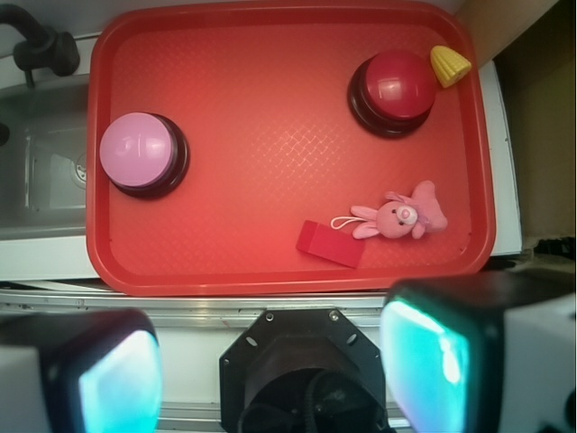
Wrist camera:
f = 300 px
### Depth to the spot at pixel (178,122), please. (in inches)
Somewhere near 12.0 inches.

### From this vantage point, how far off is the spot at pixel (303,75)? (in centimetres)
About 31.0 centimetres from the camera.

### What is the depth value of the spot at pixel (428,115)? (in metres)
Roughly 0.294 metres.

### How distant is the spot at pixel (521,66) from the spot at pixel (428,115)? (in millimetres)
Approximately 130 millimetres.

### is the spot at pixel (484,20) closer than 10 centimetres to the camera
Nope

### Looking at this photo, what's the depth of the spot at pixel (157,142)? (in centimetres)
Roughly 27.1 centimetres.

